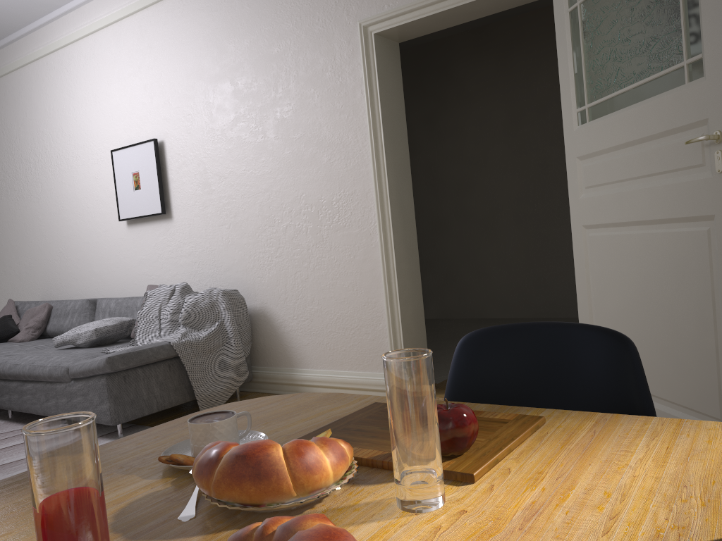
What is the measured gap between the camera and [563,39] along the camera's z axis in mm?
2905

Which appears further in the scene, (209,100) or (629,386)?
(209,100)

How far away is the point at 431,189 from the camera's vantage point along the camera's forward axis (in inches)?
289

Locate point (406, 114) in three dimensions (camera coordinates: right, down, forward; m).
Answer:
(0.24, -1.87, 7.43)

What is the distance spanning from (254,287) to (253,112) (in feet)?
3.91

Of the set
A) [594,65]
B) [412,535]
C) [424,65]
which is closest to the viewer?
[412,535]

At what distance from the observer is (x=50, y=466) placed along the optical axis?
42 centimetres

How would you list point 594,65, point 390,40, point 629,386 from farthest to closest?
point 390,40 > point 594,65 > point 629,386

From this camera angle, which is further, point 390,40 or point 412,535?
point 390,40

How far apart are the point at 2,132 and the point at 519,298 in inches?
218

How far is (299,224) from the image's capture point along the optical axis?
4071mm

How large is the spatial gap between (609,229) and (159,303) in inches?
114

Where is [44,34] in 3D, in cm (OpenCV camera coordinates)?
(-303, -210, 554)

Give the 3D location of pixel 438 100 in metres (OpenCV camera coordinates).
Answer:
(0.60, -1.97, 7.18)

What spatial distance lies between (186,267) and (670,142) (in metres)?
3.59

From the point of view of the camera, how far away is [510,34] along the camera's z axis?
663 centimetres

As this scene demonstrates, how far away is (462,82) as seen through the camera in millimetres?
6991

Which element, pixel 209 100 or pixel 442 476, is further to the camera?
pixel 209 100

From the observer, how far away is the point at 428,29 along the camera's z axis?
11.9 feet

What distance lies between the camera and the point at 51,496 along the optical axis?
0.42 metres

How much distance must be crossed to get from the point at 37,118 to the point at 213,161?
241 centimetres

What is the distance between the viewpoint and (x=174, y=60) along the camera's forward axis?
15.1ft

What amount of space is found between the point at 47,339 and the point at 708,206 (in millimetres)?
5000
